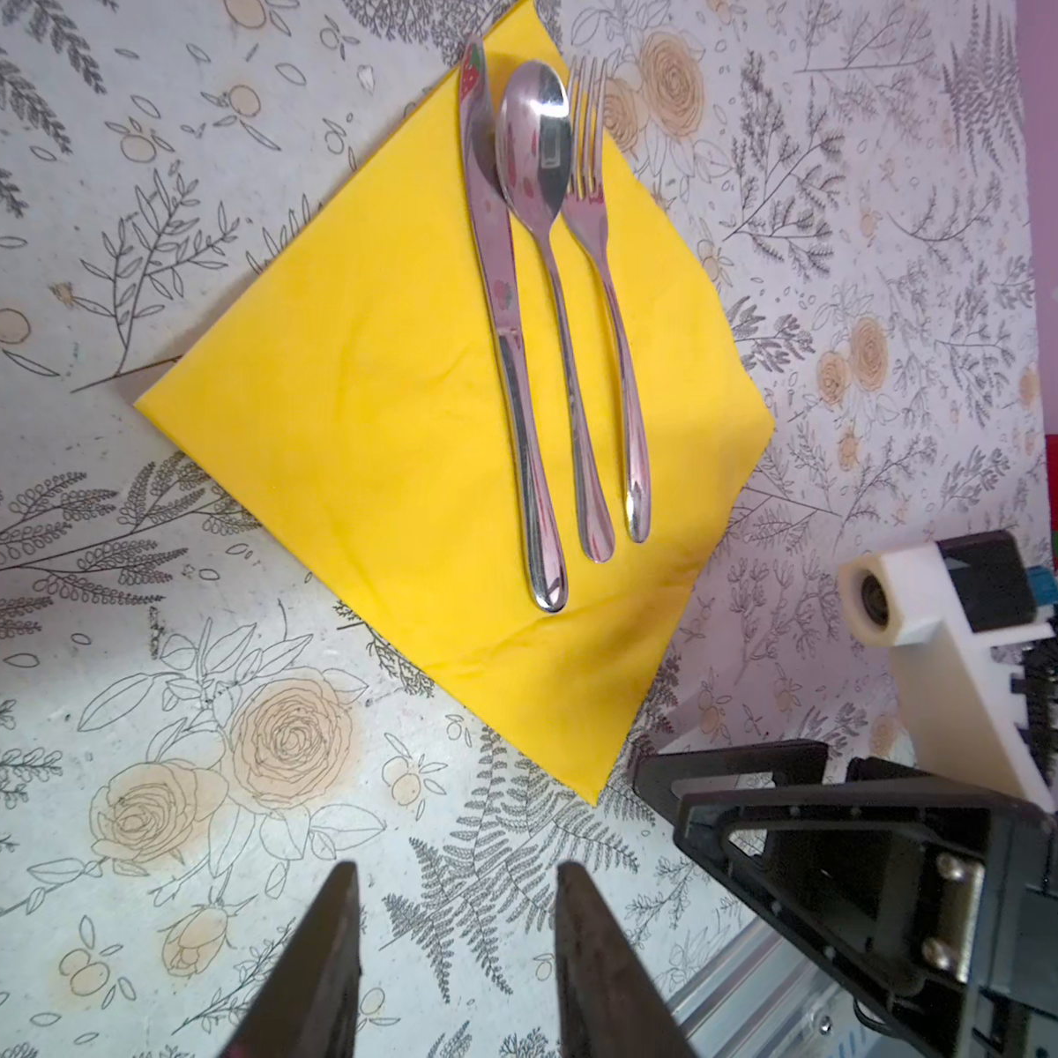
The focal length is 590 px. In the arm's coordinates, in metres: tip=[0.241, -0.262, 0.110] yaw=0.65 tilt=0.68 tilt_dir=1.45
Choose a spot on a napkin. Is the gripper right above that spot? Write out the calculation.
Napkin: at (336, 394)
Spot straight below the gripper: (292, 732)
Error right in the image ≈ 0.012 m
Error up in the image ≈ 0.097 m
Image right, in the arm's axes = (cos(yaw), sin(yaw)) = (cos(0.65), sin(0.65)) = (0.796, 0.605)
Image up, in the arm's axes = (-sin(yaw), cos(yaw)) = (-0.605, 0.796)
Move = error right × image right + error up × image up = 0.012 × (0.796, 0.605) + 0.097 × (-0.605, 0.796) = (-0.049, 0.084) m
Target = tip + move = (0.241, -0.262) + (-0.049, 0.084) = (0.192, -0.178) m
Distance to move = √((-0.049)² + 0.084²) = 0.097 m
Lined up (within 0.02 m)? 0.097 ≥ 0.02, so no
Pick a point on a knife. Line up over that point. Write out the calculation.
Knife: at (547, 575)
Spot straight below the gripper: (292, 732)
Error right in the image ≈ 0.093 m
Error up in the image ≈ 0.043 m
Image right, in the arm's axes = (cos(yaw), sin(yaw)) = (cos(0.65), sin(0.65)) = (0.796, 0.605)
Image up, in the arm's axes = (-sin(yaw), cos(yaw)) = (-0.605, 0.796)
Move = error right × image right + error up × image up = 0.093 × (0.796, 0.605) + 0.043 × (-0.605, 0.796) = (0.048, 0.090) m
Target = tip + move = (0.241, -0.262) + (0.048, 0.090) = (0.289, -0.172) m
Distance to move = √(0.048² + 0.090²) = 0.102 m
Lined up before the move (within 0.02 m)? 0.102 ≥ 0.02, so no
